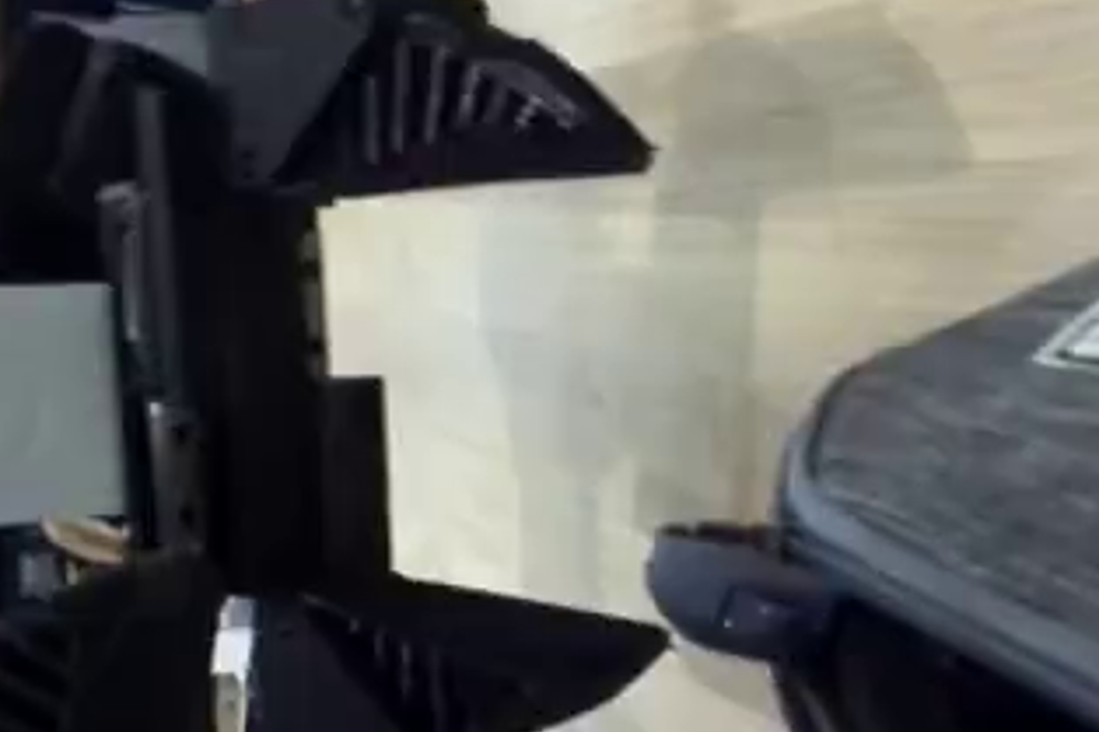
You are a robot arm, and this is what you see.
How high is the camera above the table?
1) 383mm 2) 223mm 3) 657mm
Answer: 2
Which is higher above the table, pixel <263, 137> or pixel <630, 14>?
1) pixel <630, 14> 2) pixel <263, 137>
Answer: 2
